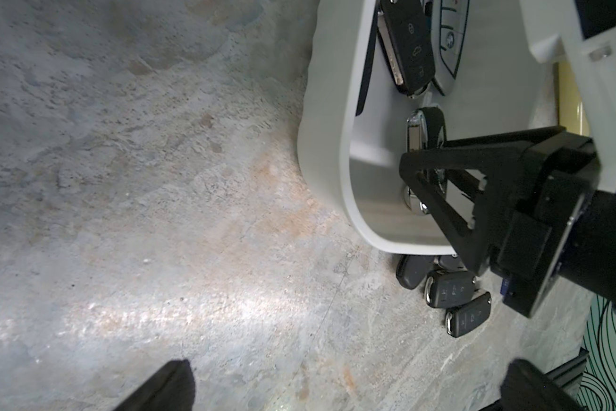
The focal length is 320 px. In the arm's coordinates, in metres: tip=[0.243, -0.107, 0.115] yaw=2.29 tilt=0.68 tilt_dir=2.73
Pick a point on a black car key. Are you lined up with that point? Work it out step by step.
Black car key: pixel (465, 317)
Spot straight below the gripper: (233, 256)
Offset right in the picture ≈ 0.218 m
Offset up in the picture ≈ -0.110 m
Picture right, in the arm's axes = (cos(yaw), sin(yaw)) = (cos(2.29), sin(2.29)) = (-0.659, 0.752)
Picture up, in the arm's axes = (-sin(yaw), cos(yaw)) = (-0.752, -0.659)
Move = offset right × picture right + offset up × picture up = 0.218 × (-0.659, 0.752) + (-0.110) × (-0.752, -0.659) = (-0.061, 0.236) m
Goal = tip + move = (0.243, -0.107) + (-0.061, 0.236) = (0.182, 0.129) m
Distance to move = √((-0.061)² + 0.236²) = 0.244 m
Lined up (within 0.02 m)? 0.244 ≥ 0.02, so no
